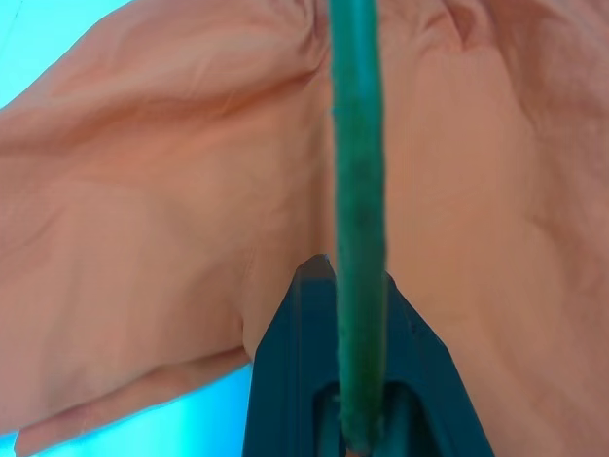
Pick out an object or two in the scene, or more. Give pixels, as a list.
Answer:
- wire (359, 192)

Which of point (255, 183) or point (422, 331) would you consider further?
point (255, 183)

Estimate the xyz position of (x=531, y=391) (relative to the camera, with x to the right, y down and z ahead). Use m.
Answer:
(0.069, 0.049, 0.114)

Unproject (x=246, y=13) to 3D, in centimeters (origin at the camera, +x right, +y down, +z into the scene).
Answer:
(-3.0, -11.3, 20.1)

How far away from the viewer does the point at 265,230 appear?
145mm

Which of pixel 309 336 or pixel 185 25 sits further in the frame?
pixel 185 25

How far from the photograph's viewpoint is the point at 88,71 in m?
0.187

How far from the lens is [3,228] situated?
0.516 ft

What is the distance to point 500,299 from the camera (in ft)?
0.423

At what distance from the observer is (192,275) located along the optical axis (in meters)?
0.134

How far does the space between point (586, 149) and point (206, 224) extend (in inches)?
5.81

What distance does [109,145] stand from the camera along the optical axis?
170mm

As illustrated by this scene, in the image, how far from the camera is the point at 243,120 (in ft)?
0.589

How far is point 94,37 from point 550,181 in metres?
0.224

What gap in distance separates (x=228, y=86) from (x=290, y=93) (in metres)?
0.030

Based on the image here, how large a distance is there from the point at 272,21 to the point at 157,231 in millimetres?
126

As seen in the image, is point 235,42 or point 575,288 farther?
point 235,42

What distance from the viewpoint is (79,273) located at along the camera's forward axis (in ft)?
0.487
